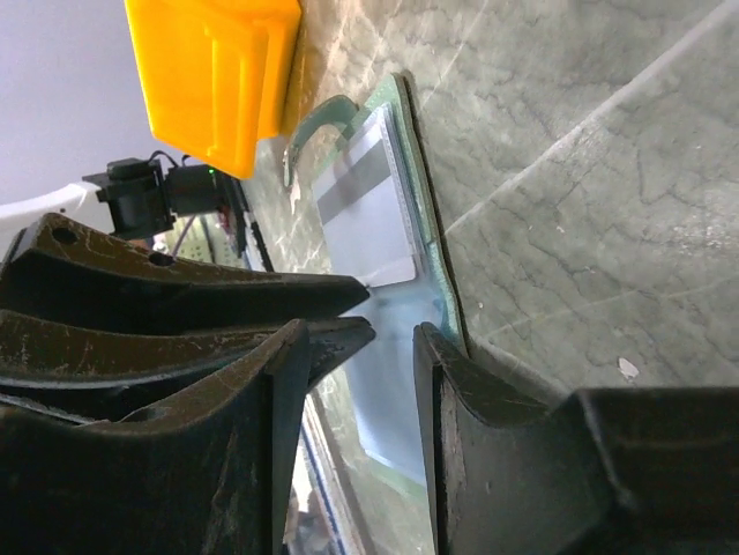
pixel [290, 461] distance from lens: 12 cm
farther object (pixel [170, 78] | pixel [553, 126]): pixel [170, 78]
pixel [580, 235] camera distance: 10 cm
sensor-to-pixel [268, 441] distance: 10 cm
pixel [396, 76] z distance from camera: 15 cm
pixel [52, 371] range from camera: 13 cm
